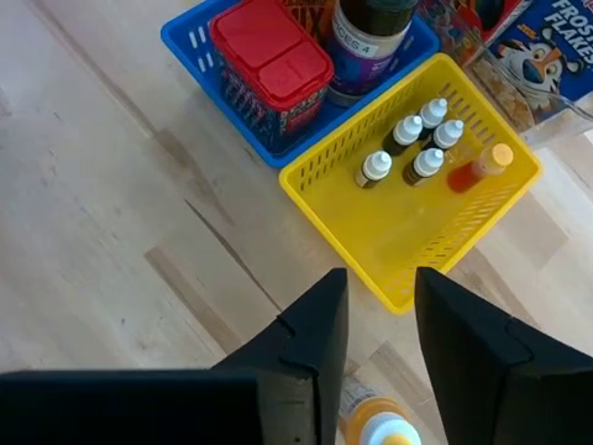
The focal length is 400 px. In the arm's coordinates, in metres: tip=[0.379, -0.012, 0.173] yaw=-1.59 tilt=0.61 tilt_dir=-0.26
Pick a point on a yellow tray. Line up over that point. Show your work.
Yellow tray: at (397, 228)
Where the gripper would land: (325, 304)
Gap right in the image ≈ 0.055 m
Gap up in the image ≈ 0.057 m
Image right, in the arm's axes = (cos(yaw), sin(yaw)) = (cos(-1.59), sin(-1.59)) = (-0.019, -1.000)
Image up, in the arm's axes = (-sin(yaw), cos(yaw)) = (1.000, -0.019)
Move = gap right * image right + gap up * image up = 0.055 * (-0.019, -1.000) + 0.057 * (1.000, -0.019) = (0.056, -0.056) m
Goal = tip + move = (0.379, -0.012) + (0.056, -0.056) = (0.435, -0.068) m
Length of the move = sqrt(0.056^2 + (-0.056)^2) = 0.079 m
Lined up before moving (within 0.02 m)? 0.079 >= 0.02, so no
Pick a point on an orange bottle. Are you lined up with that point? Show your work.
Orange bottle: at (372, 418)
Where the gripper would land: (325, 304)
Gap right in the image ≈ 0.017 m
Gap up in the image ≈ -0.057 m
Image right, in the arm's axes = (cos(yaw), sin(yaw)) = (cos(-1.59), sin(-1.59)) = (-0.019, -1.000)
Image up, in the arm's axes = (-sin(yaw), cos(yaw)) = (1.000, -0.019)
Move = gap right * image right + gap up * image up = 0.017 * (-0.019, -1.000) + (-0.057) * (1.000, -0.019) = (-0.057, -0.016) m
Goal = tip + move = (0.379, -0.012) + (-0.057, -0.016) = (0.322, -0.028) m
Length of the move = sqrt((-0.057)^2 + (-0.016)^2) = 0.059 m
Lined up (within 0.02 m)? 0.059 >= 0.02, so no
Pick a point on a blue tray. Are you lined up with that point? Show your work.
Blue tray: at (185, 31)
Where the gripper would land: (325, 304)
Gap right in the image ≈ -0.096 m
Gap up in the image ≈ 0.164 m
Image right, in the arm's axes = (cos(yaw), sin(yaw)) = (cos(-1.59), sin(-1.59)) = (-0.019, -1.000)
Image up, in the arm's axes = (-sin(yaw), cos(yaw)) = (1.000, -0.019)
Move = gap right * image right + gap up * image up = -0.096 * (-0.019, -1.000) + 0.164 * (1.000, -0.019) = (0.166, 0.093) m
Goal = tip + move = (0.379, -0.012) + (0.166, 0.093) = (0.545, 0.081) m
Length of the move = sqrt(0.166^2 + 0.093^2) = 0.190 m
Lined up (within 0.02 m)? 0.190 >= 0.02, so no
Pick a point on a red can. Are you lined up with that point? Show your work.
Red can: at (276, 66)
Where the gripper would land: (325, 304)
Gap right in the image ≈ -0.038 m
Gap up in the image ≈ 0.126 m
Image right, in the arm's axes = (cos(yaw), sin(yaw)) = (cos(-1.59), sin(-1.59)) = (-0.019, -1.000)
Image up, in the arm's axes = (-sin(yaw), cos(yaw)) = (1.000, -0.019)
Move = gap right * image right + gap up * image up = -0.038 * (-0.019, -1.000) + 0.126 * (1.000, -0.019) = (0.127, 0.036) m
Goal = tip + move = (0.379, -0.012) + (0.127, 0.036) = (0.506, 0.024) m
Length of the move = sqrt(0.127^2 + 0.036^2) = 0.132 m
Lined up (within 0.02 m)? 0.132 >= 0.02, so no
